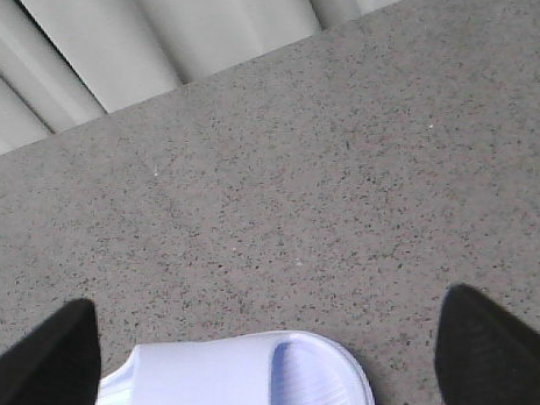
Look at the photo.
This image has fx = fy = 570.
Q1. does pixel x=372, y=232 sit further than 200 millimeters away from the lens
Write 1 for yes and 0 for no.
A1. 1

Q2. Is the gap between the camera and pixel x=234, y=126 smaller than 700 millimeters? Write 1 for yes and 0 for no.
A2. 1

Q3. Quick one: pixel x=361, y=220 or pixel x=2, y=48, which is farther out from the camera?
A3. Pixel x=2, y=48

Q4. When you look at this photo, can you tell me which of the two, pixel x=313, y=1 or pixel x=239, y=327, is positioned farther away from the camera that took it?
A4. Pixel x=313, y=1

